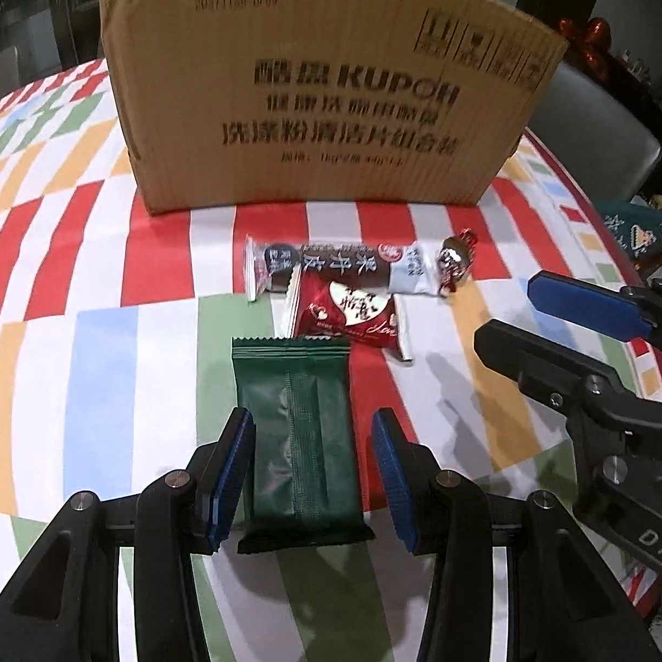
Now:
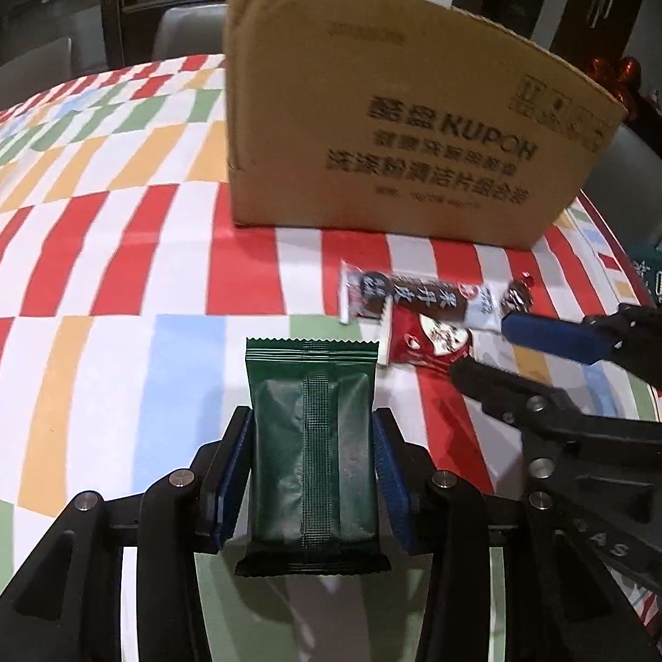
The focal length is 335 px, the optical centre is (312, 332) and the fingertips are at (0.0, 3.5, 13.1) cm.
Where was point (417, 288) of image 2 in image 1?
[329, 256]
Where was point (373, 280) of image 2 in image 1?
[278, 253]
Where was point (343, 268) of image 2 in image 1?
[248, 244]
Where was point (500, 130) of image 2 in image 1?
[410, 75]
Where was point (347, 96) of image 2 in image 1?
[230, 67]
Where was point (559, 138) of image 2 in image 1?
[484, 77]
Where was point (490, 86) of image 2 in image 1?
[387, 29]
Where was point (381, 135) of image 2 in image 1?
[273, 99]
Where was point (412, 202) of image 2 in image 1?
[325, 165]
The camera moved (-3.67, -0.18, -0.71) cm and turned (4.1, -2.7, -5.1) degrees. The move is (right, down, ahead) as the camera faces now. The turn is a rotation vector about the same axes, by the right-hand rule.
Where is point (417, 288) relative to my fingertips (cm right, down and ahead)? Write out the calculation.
Same point in image 1: (329, 256)
Lens distortion: small
With the camera's turn undone = (329, 256) rotated by (-4.1, 2.7, 5.1) degrees = (350, 283)
Disparity in x = 350 - 417 = -67 px
Pixels from centre = 350 - 312 = 38 px
Depth = (focal length · move right - pixels from centre · move ahead) / disparity = (335 · (-3.67) - 38 · (-0.71)) / (-67) = (-1229.45 - (-26.98)) / (-67) = -1202.47 / (-67) = 17.9 cm
Right of the camera ≈ 5.8 cm
Down from the camera ≈ -2.4 cm
Offset = (right, down, depth) - fingertips = (5.8, -2.4, 17.9) - (0.0, 3.5, 13.1) = (5.8, -5.9, 4.8) cm
Would the fingertips close on that exact spot? no
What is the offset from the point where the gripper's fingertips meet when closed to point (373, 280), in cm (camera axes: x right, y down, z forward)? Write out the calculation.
Same point in image 1: (278, 253)
Lens distortion: small
With the camera's turn undone = (278, 253) rotated by (-4.1, 2.7, 5.1) degrees = (300, 276)
Disparity in x = 300 - 373 = -73 px
Pixels from centre = 300 - 312 = -12 px
Depth = (focal length · move right - pixels from centre · move ahead) / disparity = (335 · (-3.67) - (-12) · (-0.71)) / (-73) = (-1229.45 - 8.52) / (-73) = -1237.97 / (-73) = 17.0 cm
Right of the camera = (x - centre x) · depth / focal length = (373 - 312) · 17.0 / 335 = 3.1 cm
Down from the camera = (y - centre y) · depth / focal length = (280 - 332) · 17.0 / 335 = -2.6 cm
Offset = (right, down, depth) - fingertips = (3.1, -2.6, 17.0) - (0.0, 3.5, 13.1) = (3.1, -6.1, 3.9) cm
Would the fingertips close on that exact spot? no
